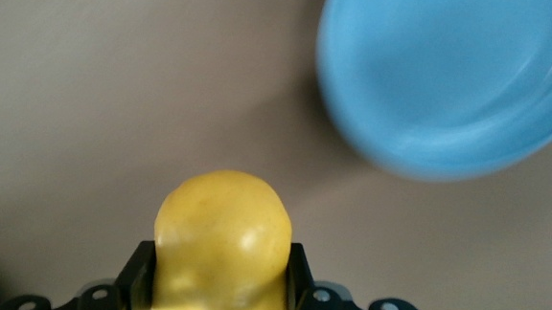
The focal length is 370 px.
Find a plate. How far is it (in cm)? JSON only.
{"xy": [435, 33], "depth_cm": 24.6}
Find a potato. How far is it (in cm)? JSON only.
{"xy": [222, 229], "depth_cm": 13.0}
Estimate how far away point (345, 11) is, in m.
0.236
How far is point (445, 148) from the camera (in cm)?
27.4
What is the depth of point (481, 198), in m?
0.299
